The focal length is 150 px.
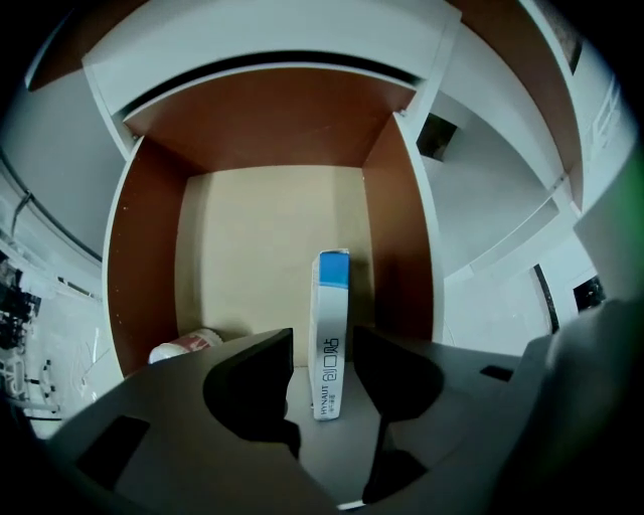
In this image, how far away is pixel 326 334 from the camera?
0.072 m

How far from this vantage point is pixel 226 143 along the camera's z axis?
0.429 ft

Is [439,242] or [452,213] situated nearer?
[439,242]

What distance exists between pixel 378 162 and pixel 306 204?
9.4cm

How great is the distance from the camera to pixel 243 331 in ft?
0.503

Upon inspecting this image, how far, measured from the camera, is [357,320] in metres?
0.165

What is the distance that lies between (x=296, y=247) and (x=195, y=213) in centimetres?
14.5

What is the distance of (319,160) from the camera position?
6.84 inches

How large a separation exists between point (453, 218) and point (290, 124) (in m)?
0.740

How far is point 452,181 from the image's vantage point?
47.6 centimetres

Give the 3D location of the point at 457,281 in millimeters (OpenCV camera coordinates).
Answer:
(581, 111, 528)

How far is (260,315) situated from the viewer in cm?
15.8

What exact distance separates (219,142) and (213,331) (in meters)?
0.220

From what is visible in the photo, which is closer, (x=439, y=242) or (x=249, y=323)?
(x=439, y=242)

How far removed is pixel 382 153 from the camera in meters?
0.132

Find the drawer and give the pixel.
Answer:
(140,263)

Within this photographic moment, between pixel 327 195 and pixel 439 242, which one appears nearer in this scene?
pixel 439 242

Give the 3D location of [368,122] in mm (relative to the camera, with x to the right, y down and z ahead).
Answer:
(45, -131, 118)
